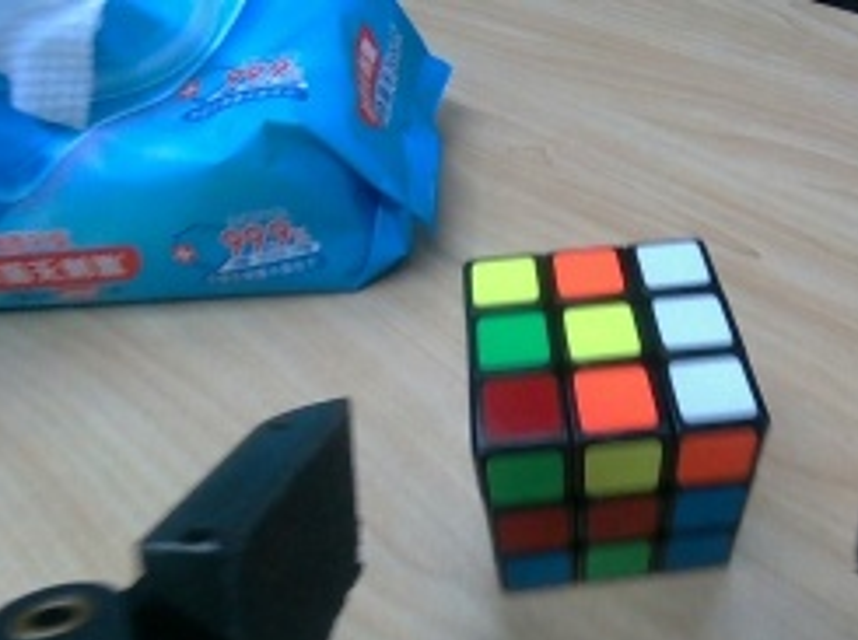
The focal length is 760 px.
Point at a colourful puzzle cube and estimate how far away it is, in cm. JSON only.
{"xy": [614, 400], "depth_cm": 14.2}
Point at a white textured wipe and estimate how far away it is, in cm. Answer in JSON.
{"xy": [33, 36], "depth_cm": 20.6}
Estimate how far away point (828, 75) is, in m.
0.329
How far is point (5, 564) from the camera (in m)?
0.191
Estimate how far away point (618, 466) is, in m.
0.144
